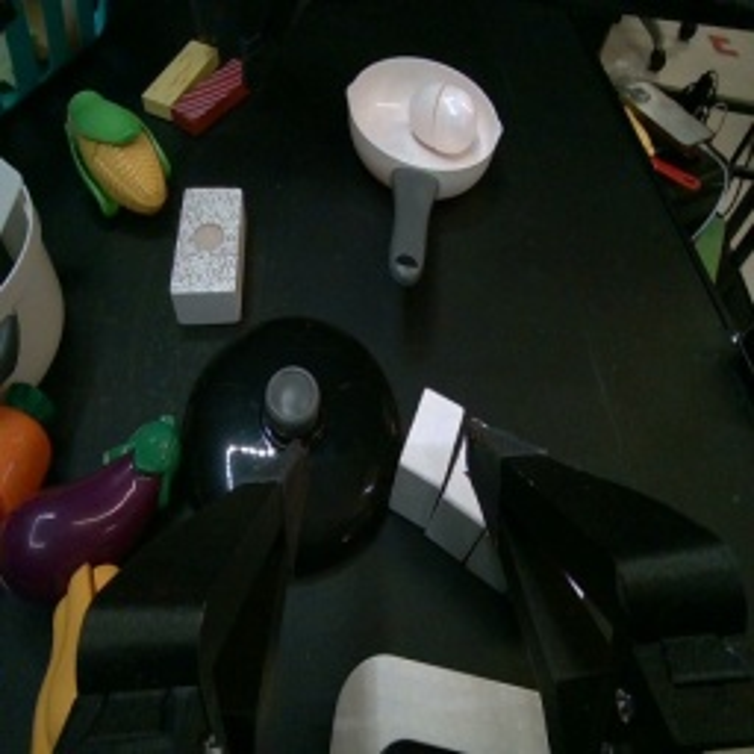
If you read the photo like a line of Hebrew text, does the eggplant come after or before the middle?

after

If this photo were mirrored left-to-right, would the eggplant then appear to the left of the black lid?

no

